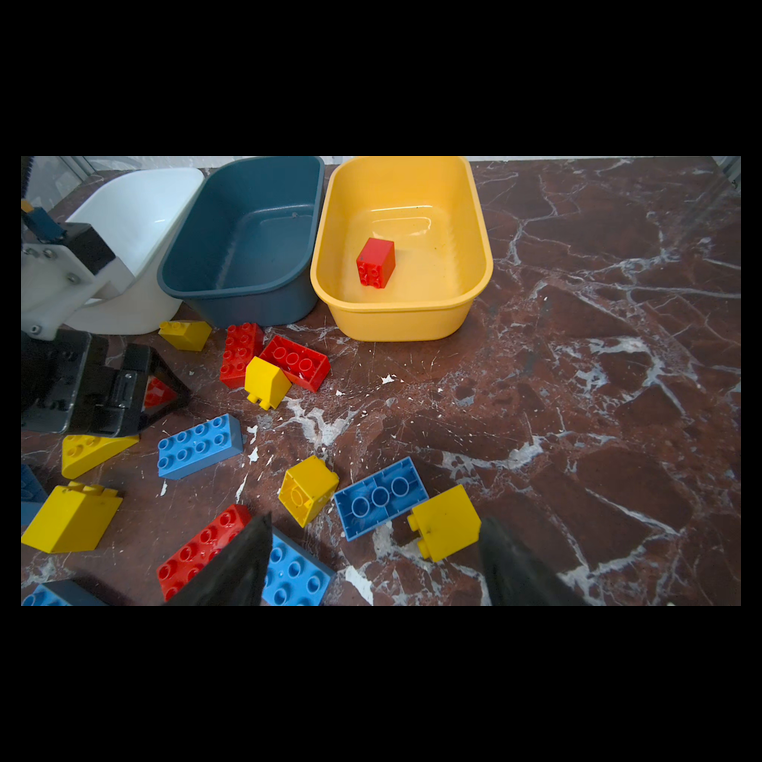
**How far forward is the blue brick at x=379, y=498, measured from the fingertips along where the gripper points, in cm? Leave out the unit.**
7.3

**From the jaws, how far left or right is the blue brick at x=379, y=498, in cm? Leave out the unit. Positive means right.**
0.8

